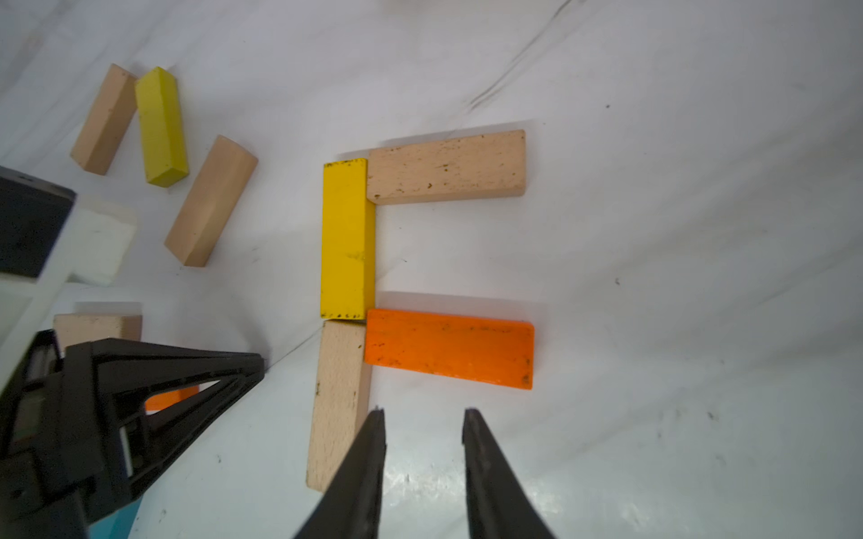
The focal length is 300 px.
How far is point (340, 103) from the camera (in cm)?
20.2
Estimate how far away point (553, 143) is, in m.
0.160
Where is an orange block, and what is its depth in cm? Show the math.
Location: (460, 346)
Edges: (366, 341), (532, 356)
Span in pixels = √((532 - 366)² + (356 - 341)²) = 167 px
Physical span ≈ 8.7 cm
Depth = focal length × physical span / span in pixels = 300 × 8.7 / 167 = 15.6 cm
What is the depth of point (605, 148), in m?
0.153
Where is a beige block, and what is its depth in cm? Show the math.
Location: (472, 167)
Edges: (368, 173), (525, 162)
Span in pixels = √((525 - 368)² + (173 - 162)²) = 157 px
Physical span ≈ 8.6 cm
Depth = focal length × physical span / span in pixels = 300 × 8.6 / 157 = 16.4 cm
